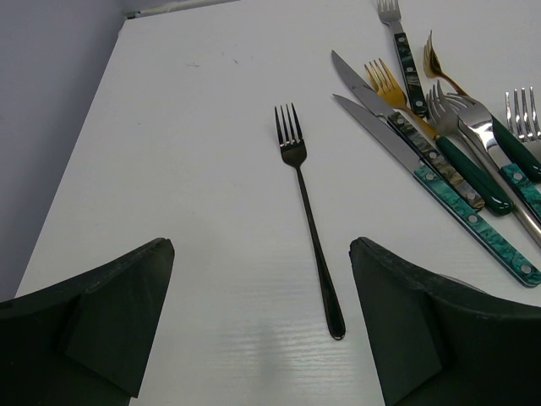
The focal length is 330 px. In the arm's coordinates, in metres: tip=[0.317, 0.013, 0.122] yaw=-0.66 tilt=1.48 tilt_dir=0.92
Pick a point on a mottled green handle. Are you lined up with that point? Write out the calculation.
Mottled green handle: pixel (516, 264)
Spot straight below the gripper: (293, 312)
Error right in the image ≈ 0.155 m
Error up in the image ≈ 0.020 m
Image right, in the arm's axes = (cos(yaw), sin(yaw)) = (cos(-0.66), sin(-0.66)) = (0.790, -0.613)
Image up, in the arm's axes = (-sin(yaw), cos(yaw)) = (0.613, 0.790)
Move = error right × image right + error up × image up = 0.155 × (0.790, -0.613) + 0.020 × (0.613, 0.790) = (0.135, -0.079) m
Target = tip + move = (0.317, 0.013) + (0.135, -0.079) = (0.452, -0.066) m
Distance to move = √(0.135² + (-0.079)²) = 0.156 m
Lined up (within 0.02 m)? 0.156 ≥ 0.02, so no
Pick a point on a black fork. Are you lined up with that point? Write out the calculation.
Black fork: pixel (292, 145)
Spot straight below the gripper: (293, 312)
Error right in the image ≈ 0.008 m
Error up in the image ≈ 0.152 m
Image right, in the arm's axes = (cos(yaw), sin(yaw)) = (cos(-0.66), sin(-0.66)) = (0.790, -0.613)
Image up, in the arm's axes = (-sin(yaw), cos(yaw)) = (0.613, 0.790)
Move = error right × image right + error up × image up = 0.008 × (0.790, -0.613) + 0.152 × (0.613, 0.790) = (0.099, 0.115) m
Target = tip + move = (0.317, 0.013) + (0.099, 0.115) = (0.416, 0.128) m
Distance to move = √(0.099² + 0.115²) = 0.152 m
Lined up (within 0.02 m)? 0.152 ≥ 0.02, so no
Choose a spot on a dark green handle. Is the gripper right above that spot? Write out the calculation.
Dark green handle: pixel (499, 202)
Spot straight below the gripper: (293, 312)
Error right in the image ≈ 0.160 m
Error up in the image ≈ 0.067 m
Image right, in the arm's axes = (cos(yaw), sin(yaw)) = (cos(-0.66), sin(-0.66)) = (0.790, -0.613)
Image up, in the arm's axes = (-sin(yaw), cos(yaw)) = (0.613, 0.790)
Move = error right × image right + error up × image up = 0.160 × (0.790, -0.613) + 0.067 × (0.613, 0.790) = (0.167, -0.045) m
Target = tip + move = (0.317, 0.013) + (0.167, -0.045) = (0.484, -0.032) m
Distance to move = √(0.167² + (-0.045)²) = 0.173 m
Lined up (within 0.02 m)? 0.173 ≥ 0.02, so no
